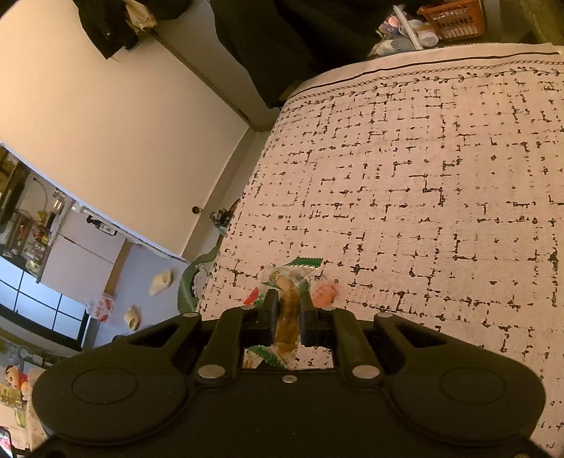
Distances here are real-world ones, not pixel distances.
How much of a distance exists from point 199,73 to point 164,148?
1.667 feet

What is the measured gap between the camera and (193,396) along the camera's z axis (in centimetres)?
4.6

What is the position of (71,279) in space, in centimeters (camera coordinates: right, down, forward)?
(-195.1, 43.6, 171.4)

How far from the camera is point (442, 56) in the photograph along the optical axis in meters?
0.32

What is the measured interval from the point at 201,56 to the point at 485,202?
4.795 ft

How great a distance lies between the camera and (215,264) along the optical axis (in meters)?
0.43

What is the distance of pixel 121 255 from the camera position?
2.07 m

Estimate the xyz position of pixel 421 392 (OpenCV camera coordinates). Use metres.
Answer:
(0.029, 0.036, 0.045)

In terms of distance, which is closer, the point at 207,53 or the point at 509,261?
the point at 509,261

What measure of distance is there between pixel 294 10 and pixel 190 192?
3.757 ft

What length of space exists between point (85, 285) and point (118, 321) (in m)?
0.57

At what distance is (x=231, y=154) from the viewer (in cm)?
152.1

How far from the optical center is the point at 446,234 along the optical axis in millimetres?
232

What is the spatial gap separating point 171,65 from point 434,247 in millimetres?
1527

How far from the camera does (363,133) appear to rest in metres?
0.36

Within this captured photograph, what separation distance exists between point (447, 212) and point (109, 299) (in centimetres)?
245.9

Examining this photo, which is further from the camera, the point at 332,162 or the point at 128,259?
the point at 128,259

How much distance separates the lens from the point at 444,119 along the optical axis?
0.28 m

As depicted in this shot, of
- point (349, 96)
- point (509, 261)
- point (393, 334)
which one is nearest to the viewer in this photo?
point (393, 334)

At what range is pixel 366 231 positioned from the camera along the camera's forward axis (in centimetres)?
29.6

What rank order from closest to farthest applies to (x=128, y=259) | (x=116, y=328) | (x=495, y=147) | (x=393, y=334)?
(x=393, y=334) → (x=495, y=147) → (x=116, y=328) → (x=128, y=259)

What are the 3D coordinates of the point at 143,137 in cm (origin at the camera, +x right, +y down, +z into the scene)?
(-72.8, -46.7, 111.2)

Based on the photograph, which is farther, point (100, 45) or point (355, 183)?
point (100, 45)
